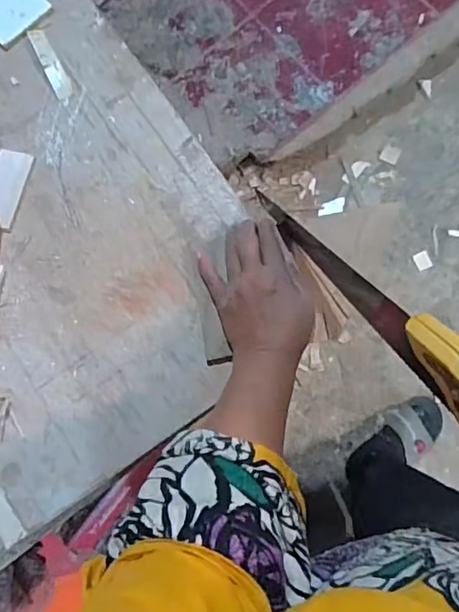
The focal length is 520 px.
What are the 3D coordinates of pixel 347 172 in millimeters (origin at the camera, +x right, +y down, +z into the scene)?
(282, -317, 1253)

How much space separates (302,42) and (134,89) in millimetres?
746

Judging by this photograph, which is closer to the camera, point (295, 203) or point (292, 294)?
point (292, 294)

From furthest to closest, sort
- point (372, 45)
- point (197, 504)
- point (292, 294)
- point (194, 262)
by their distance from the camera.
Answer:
point (372, 45) → point (194, 262) → point (292, 294) → point (197, 504)

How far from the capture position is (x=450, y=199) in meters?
1.221

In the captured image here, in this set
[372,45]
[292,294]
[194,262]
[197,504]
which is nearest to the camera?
[197,504]

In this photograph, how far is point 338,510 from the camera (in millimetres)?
1146

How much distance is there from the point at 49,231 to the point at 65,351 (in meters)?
0.131

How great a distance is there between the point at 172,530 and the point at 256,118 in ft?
3.403

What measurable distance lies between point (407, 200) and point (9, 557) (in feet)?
3.536

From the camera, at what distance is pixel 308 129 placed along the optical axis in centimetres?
116.2

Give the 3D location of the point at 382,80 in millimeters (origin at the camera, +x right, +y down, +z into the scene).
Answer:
(341, -501, 1173)

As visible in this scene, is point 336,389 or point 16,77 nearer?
point 16,77

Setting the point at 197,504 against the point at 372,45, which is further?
the point at 372,45

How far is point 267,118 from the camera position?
1177 millimetres

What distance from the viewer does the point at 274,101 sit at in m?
1.179

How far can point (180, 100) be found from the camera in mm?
1190

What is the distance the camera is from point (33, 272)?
21.67 inches

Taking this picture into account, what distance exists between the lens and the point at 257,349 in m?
0.460

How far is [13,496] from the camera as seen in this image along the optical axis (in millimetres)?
510

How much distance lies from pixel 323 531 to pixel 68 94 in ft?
3.268

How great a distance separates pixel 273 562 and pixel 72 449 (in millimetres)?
274

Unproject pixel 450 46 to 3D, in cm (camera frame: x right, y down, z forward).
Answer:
(50.8, -59.5, 121.5)
